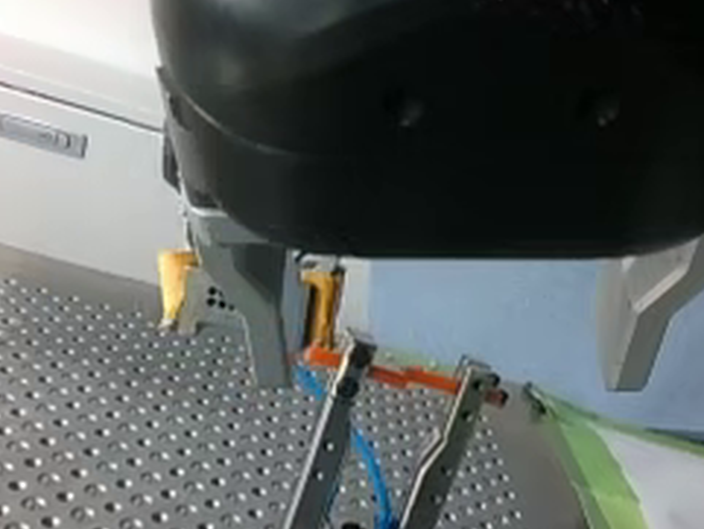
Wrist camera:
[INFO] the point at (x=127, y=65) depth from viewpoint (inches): 43
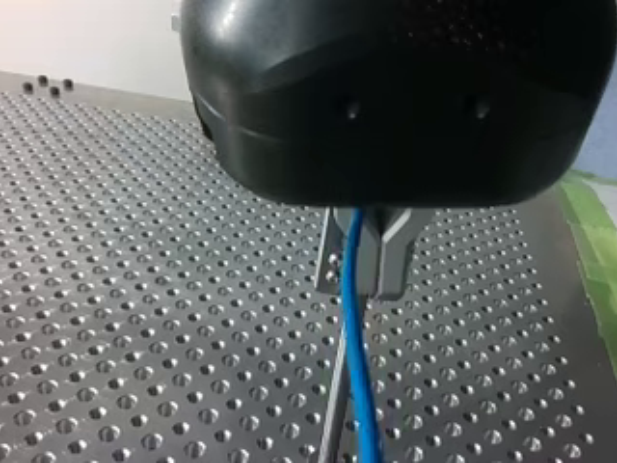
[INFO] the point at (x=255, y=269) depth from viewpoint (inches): 16
